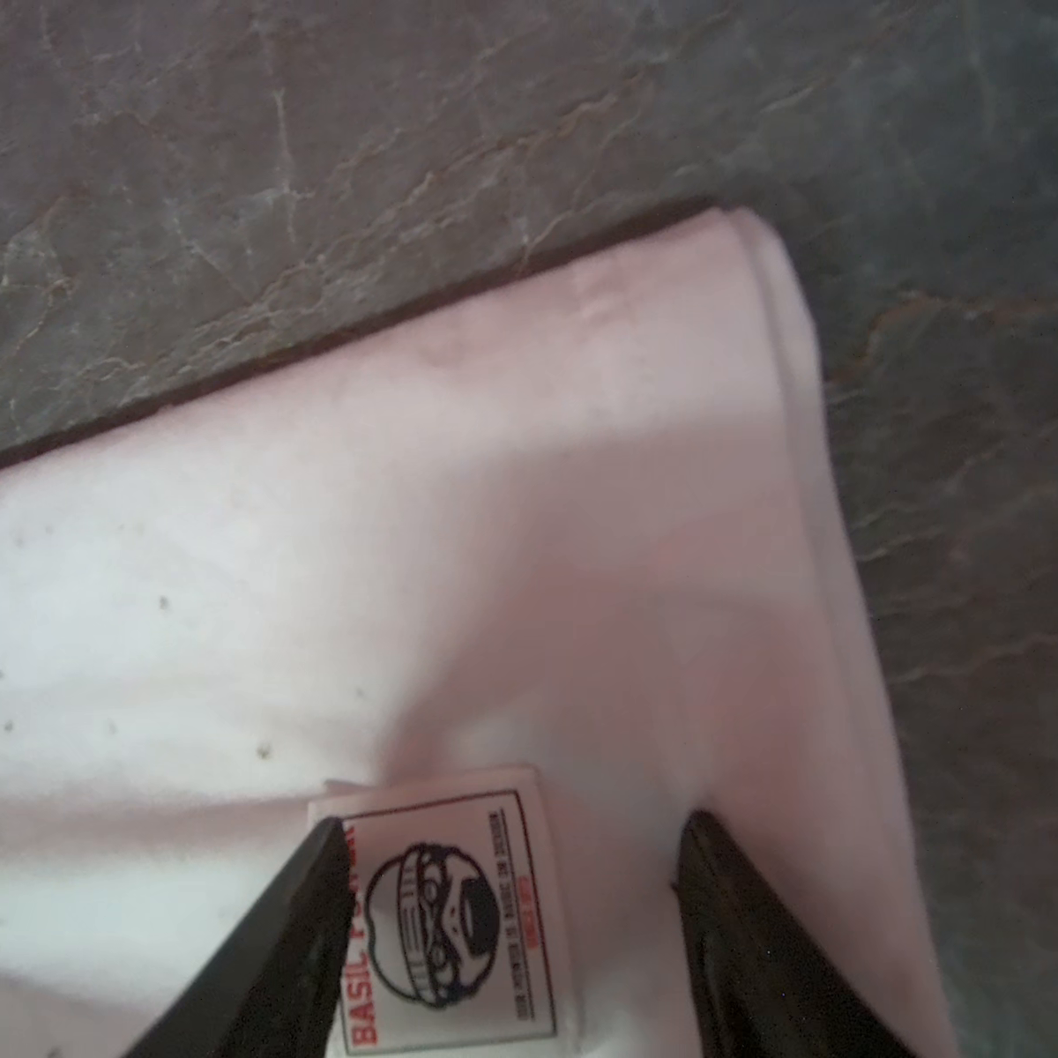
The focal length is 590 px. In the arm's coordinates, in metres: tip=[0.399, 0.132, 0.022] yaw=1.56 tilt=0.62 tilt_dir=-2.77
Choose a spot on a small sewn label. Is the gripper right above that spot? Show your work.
Small sewn label: pixel (458, 915)
Where the gripper would land: (508, 840)
Offset right in the image ~ -0.009 m
Offset up in the image ~ -0.011 m
Image right, in the arm's axes = (cos(yaw), sin(yaw)) = (cos(1.56), sin(1.56)) = (0.011, 1.000)
Image up, in the arm's axes = (-sin(yaw), cos(yaw)) = (-1.000, 0.011)
Move = offset right * image right + offset up * image up = -0.009 * (0.011, 1.000) + (-0.011) * (-1.000, 0.011) = (0.011, -0.009) m
Goal = tip + move = (0.399, 0.132) + (0.011, -0.009) = (0.410, 0.123) m
Length of the move = sqrt(0.011**2 + (-0.009)**2) = 0.014 m
Lined up (within 0.02 m)? 0.014 < 0.02, so yes
